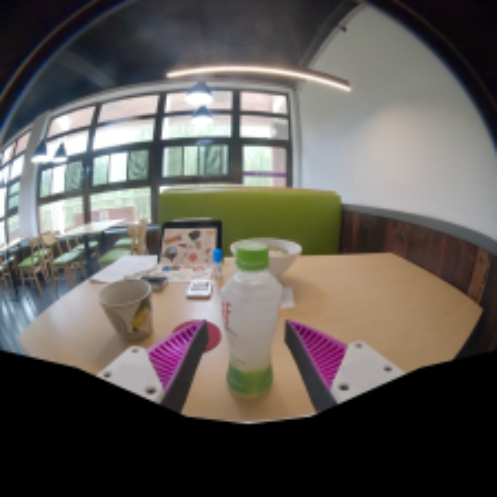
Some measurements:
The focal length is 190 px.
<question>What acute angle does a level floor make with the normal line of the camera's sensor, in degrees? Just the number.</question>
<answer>15</answer>
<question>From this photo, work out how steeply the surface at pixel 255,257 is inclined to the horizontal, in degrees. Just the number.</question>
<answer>73</answer>
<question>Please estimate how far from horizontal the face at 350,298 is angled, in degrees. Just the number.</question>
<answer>0</answer>
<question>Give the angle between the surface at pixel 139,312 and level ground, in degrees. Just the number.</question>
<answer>78</answer>
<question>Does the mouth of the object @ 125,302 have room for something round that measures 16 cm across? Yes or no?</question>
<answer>No</answer>
